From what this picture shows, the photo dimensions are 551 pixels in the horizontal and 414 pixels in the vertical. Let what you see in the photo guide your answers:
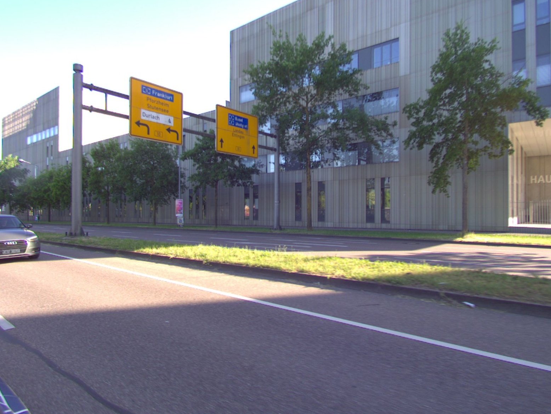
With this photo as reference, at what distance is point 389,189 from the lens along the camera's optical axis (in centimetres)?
2904

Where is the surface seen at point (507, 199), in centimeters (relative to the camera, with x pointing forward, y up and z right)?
(2367, 49, 1548)

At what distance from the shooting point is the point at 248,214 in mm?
38347

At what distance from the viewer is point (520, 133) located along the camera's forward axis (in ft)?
87.1

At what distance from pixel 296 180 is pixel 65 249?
23.3m

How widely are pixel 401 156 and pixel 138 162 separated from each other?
26701mm

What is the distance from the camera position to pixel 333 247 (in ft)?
49.2

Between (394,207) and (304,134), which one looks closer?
(394,207)

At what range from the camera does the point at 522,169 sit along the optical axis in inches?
1506

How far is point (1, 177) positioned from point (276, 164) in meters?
63.7

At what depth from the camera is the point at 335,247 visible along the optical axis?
15.0 metres

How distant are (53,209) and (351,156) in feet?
177

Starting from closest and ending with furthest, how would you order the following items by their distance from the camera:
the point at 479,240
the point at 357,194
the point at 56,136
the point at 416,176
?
1. the point at 479,240
2. the point at 416,176
3. the point at 357,194
4. the point at 56,136

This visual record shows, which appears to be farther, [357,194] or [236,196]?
[236,196]

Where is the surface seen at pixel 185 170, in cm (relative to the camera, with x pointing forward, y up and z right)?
(3720, 376, -947)

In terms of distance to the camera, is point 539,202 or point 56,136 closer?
point 539,202

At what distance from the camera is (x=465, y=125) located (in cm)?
2075

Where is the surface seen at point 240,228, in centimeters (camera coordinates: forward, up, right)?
(3387, -203, -331)

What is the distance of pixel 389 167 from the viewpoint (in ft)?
94.1

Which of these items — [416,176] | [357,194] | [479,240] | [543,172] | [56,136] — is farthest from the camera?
[56,136]

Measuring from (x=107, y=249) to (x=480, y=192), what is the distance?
77.8 feet

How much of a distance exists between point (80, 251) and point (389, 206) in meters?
22.5

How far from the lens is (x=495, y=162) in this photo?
24.1 metres
